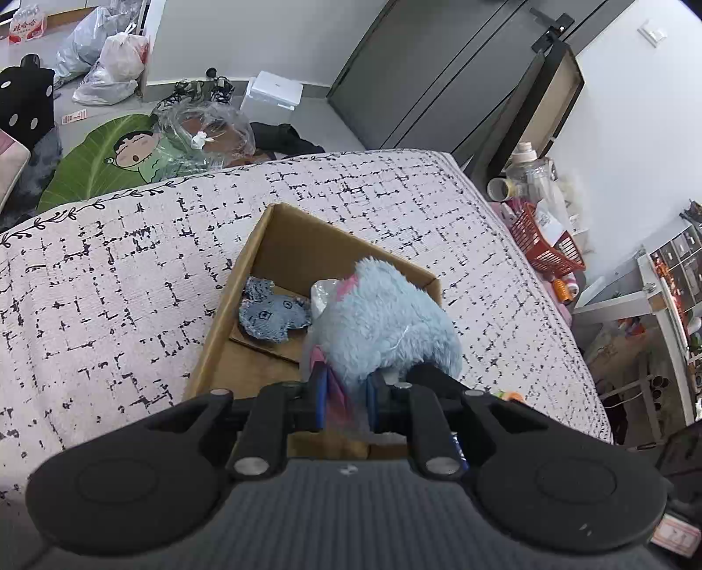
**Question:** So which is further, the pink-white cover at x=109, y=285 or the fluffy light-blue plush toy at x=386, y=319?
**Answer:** pink-white cover

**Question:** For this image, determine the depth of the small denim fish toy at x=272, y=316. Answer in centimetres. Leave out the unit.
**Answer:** 25

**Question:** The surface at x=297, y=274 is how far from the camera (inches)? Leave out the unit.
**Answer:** 11

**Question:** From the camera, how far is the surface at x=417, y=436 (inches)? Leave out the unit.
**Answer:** 3

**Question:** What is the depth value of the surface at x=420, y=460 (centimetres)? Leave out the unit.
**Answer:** 6

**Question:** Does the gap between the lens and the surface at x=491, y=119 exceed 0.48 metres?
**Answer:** Yes.

